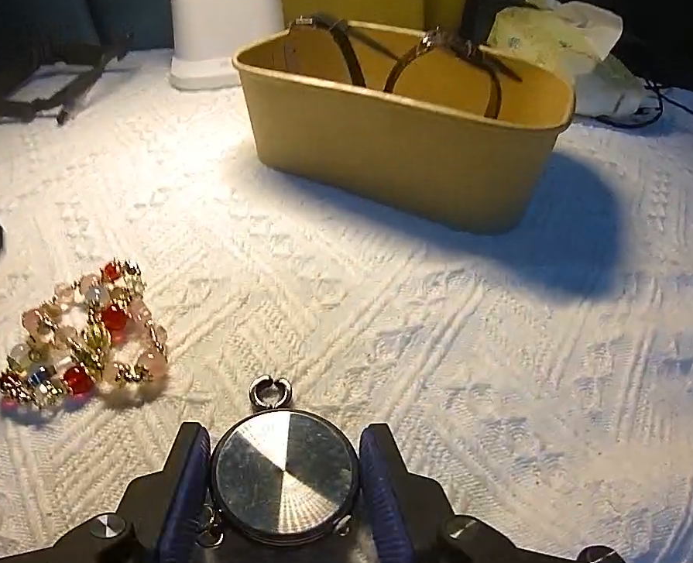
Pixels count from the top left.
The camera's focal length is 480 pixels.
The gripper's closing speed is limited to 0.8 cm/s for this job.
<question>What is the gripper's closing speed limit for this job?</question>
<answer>The closing speed limit is 0.8 cm/s.</answer>
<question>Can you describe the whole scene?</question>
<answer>A black gripper with blue pads holds a round, shiny metallic object with a ring on top, over a surface covered by a white textured cloth. Beaded jewellery lies to the left, and a tan, open container with dark curved items inside stands further back. Behind it are a white object, a crumpled pale plastic item and some dark cables.</answer>
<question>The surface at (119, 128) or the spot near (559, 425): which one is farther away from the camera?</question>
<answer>the surface at (119, 128)</answer>
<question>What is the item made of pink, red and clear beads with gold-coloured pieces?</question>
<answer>Beaded jewellery, like a bracelet</answer>
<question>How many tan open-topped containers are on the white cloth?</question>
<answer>There is one tan open-topped container.</answer>
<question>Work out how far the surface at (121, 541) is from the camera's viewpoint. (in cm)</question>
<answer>6.5cm</answer>
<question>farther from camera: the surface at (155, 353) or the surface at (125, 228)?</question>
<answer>the surface at (125, 228)</answer>
